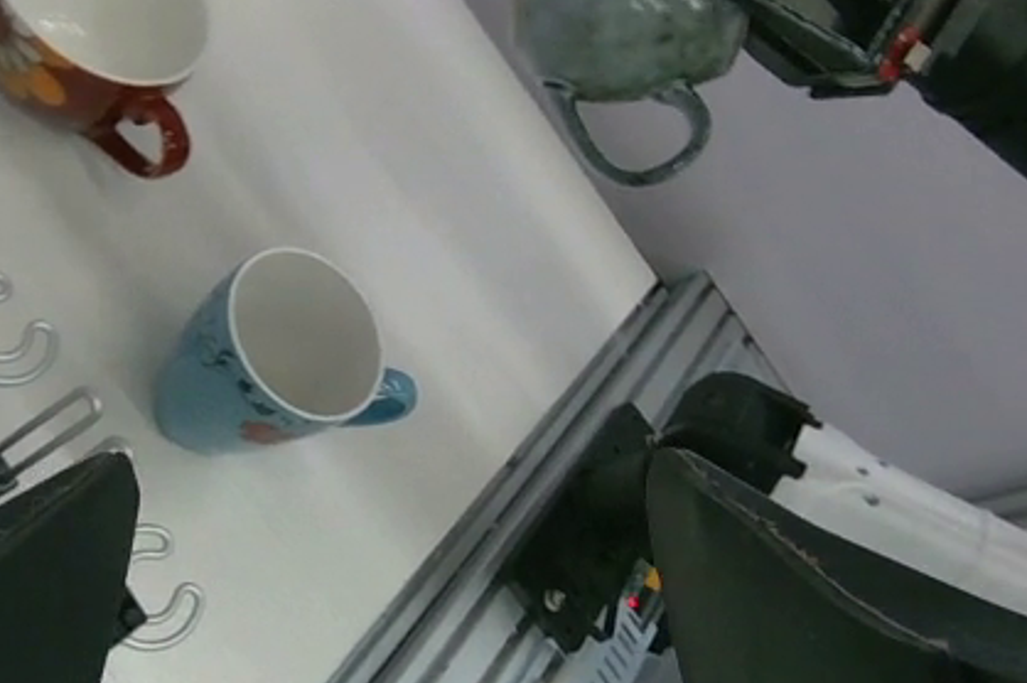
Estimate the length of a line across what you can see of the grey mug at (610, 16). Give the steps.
Actual size ≈ 8.8 cm
Edges: (511, 11), (742, 24)
Size in the image = √((742 - 511)² + (24 - 11)²) = 231 px
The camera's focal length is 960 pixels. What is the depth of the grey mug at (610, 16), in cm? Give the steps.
Distance = focal length · actual size / size in the image = 960 · 8.8 / 231 = 36.6 cm
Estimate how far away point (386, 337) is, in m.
0.594
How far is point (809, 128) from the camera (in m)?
0.746
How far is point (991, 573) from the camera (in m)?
0.488
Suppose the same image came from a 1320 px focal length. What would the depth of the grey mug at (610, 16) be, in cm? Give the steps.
Distance = focal length · actual size / size in the image = 1320 · 8.8 / 231 = 50.3 cm
